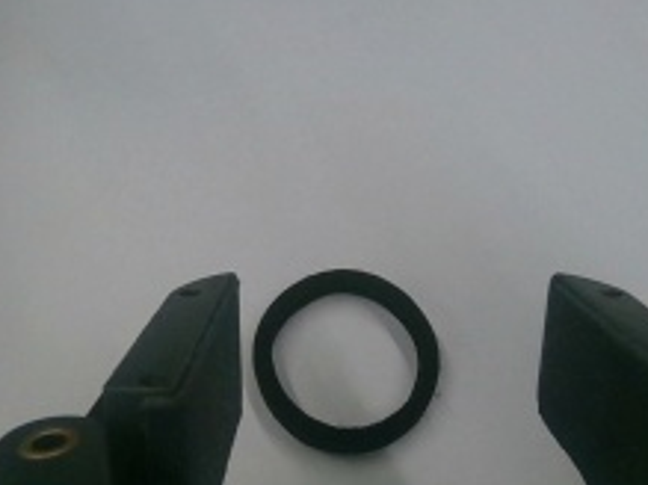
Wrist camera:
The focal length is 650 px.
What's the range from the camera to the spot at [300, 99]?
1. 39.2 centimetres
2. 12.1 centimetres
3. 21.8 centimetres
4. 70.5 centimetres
3.
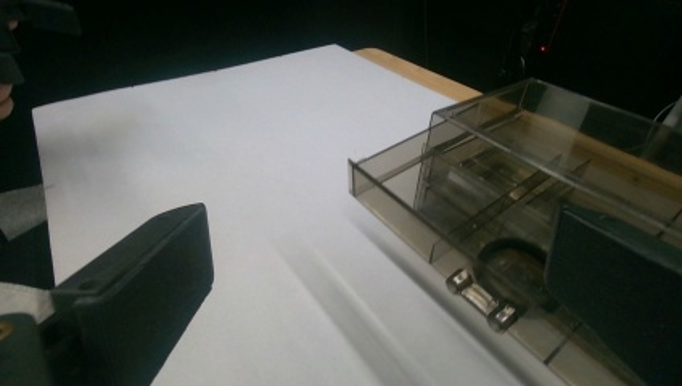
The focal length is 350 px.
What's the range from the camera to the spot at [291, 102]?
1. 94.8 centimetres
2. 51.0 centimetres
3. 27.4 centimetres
2.
